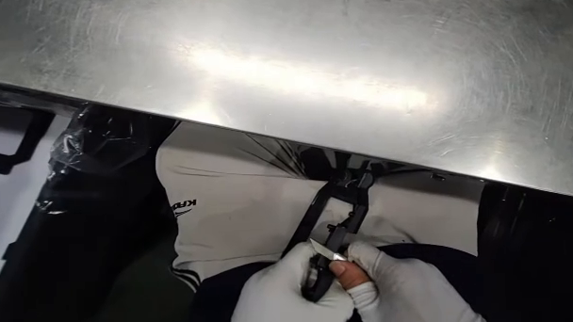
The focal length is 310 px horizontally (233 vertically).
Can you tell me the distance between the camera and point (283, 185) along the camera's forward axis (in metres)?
0.392

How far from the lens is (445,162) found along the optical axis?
0.230 metres

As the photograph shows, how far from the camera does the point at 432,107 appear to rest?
22.3cm

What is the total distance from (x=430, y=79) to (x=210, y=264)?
363 mm

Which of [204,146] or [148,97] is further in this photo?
[204,146]

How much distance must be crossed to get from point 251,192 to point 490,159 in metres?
0.266

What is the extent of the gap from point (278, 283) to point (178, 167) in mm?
220

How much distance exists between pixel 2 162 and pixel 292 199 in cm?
53.8

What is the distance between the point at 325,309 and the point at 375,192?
187 millimetres

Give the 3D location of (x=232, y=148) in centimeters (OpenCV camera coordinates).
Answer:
(-6.4, -2.2, 39.9)

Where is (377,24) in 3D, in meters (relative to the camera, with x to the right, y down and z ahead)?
(0.070, -0.141, 0.218)

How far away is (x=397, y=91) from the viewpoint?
0.222m

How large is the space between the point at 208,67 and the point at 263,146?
0.194 metres

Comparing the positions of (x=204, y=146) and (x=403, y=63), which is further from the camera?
(x=204, y=146)

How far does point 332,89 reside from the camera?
0.225 metres

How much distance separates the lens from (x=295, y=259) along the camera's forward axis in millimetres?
279

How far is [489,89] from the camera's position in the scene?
21.9 cm

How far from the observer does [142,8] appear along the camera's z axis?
8.97 inches

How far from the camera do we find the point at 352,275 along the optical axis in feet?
0.853

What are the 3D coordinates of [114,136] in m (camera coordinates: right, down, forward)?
(-0.186, -0.038, 0.381)
